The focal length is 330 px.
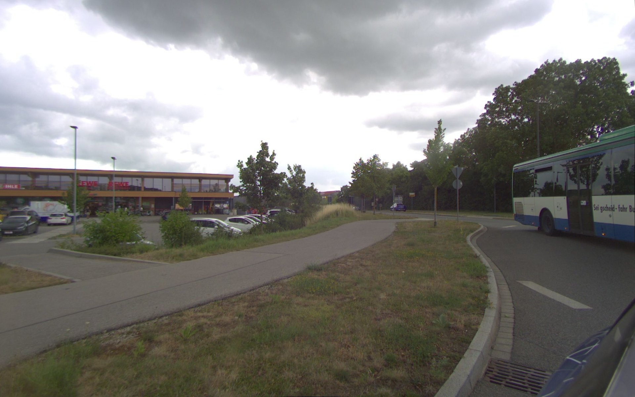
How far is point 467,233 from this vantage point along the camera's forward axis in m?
12.5

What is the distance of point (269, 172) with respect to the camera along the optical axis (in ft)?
63.2

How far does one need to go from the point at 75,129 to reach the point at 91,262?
23.5 m

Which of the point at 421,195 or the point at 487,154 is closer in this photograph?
the point at 487,154

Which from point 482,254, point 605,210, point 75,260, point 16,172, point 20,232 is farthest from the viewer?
point 16,172

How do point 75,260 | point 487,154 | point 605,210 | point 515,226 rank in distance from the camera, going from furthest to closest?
1. point 487,154
2. point 515,226
3. point 605,210
4. point 75,260

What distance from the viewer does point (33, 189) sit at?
57706 millimetres

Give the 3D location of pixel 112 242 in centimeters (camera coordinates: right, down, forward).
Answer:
(-685, 157, 1124)

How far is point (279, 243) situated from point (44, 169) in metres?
64.6

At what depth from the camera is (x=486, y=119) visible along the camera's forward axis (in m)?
43.4

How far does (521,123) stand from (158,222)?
42230 millimetres

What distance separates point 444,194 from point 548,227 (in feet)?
141

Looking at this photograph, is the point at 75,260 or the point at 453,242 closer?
the point at 75,260

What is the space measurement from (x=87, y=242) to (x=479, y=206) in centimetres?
4708

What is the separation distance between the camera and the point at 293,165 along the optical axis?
3548 centimetres

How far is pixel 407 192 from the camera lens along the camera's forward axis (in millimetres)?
65023

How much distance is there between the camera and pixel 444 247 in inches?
351

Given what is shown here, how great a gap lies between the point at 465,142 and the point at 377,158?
1267 inches

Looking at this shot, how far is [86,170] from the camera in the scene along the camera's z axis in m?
59.0

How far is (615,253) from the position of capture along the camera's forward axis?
8.18m

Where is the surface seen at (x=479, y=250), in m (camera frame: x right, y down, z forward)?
(4.28, 1.40, 8.47)

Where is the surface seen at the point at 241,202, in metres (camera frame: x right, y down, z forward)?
(-4.33, 0.46, 19.86)

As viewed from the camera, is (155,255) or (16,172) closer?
(155,255)
